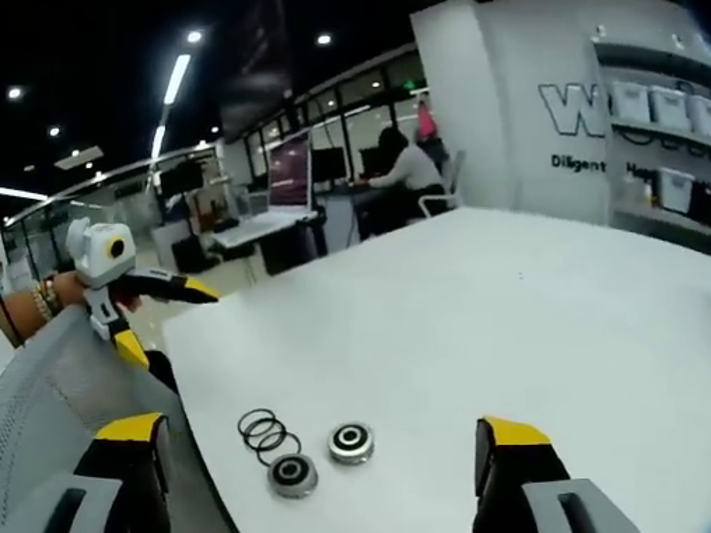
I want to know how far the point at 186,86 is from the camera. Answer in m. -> Approx. 2.89 m.
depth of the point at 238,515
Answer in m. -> Approx. 0.16 m.
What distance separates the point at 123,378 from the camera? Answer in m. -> Approx. 0.25 m.
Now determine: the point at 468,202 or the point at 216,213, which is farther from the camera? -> The point at 216,213.
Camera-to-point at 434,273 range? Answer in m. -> Approx. 0.59 m.
